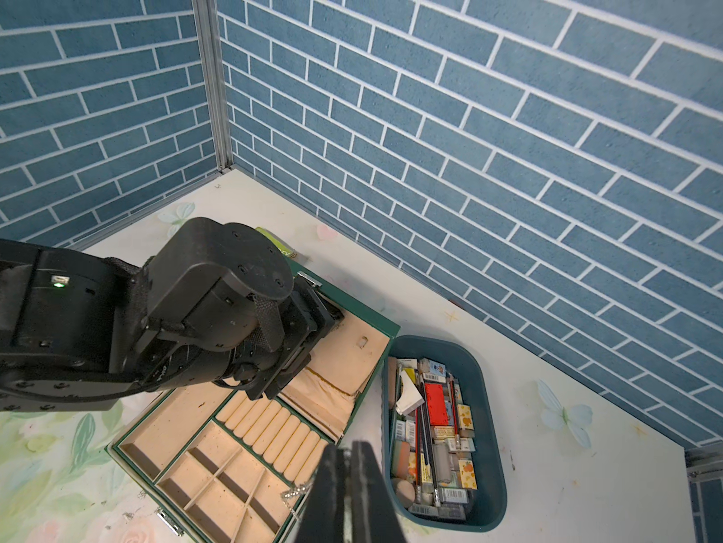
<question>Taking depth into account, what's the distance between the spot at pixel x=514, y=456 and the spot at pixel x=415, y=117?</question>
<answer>about 55.4 cm</answer>
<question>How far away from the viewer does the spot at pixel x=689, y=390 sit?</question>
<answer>about 52.8 cm</answer>
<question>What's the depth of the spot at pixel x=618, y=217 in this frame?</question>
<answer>about 47.1 cm</answer>
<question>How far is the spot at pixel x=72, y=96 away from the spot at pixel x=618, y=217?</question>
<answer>about 88.6 cm</answer>
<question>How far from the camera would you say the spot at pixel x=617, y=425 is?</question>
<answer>about 58.5 cm</answer>
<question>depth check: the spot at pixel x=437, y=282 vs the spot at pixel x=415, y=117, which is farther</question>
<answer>the spot at pixel x=437, y=282</answer>
